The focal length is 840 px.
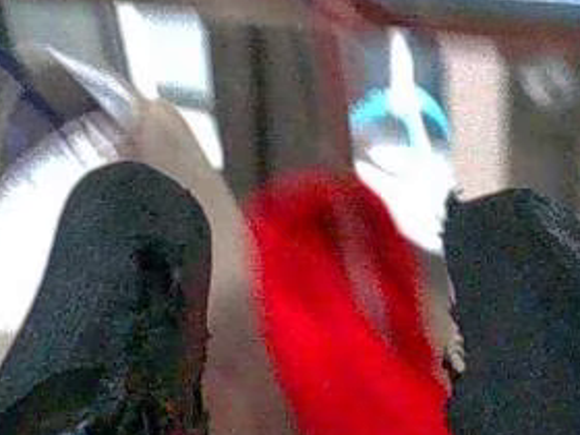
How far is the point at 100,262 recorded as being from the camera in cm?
7.5

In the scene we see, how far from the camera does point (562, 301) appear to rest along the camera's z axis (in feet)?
0.250

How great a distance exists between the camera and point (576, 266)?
0.263 ft

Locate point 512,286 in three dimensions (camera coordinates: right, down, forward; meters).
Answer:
(0.022, 0.007, 0.085)

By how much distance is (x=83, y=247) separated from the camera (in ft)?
0.252

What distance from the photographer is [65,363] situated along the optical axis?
0.215 ft

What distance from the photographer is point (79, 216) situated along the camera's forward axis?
0.083 m

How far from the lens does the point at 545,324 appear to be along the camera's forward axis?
0.076m

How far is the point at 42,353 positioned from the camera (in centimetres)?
6.7

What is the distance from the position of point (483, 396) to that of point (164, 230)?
0.036 m

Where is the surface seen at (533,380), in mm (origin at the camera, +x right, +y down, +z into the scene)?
(21, 14, 76)

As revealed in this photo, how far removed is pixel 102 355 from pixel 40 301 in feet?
0.035

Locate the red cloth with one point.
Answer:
(349, 332)
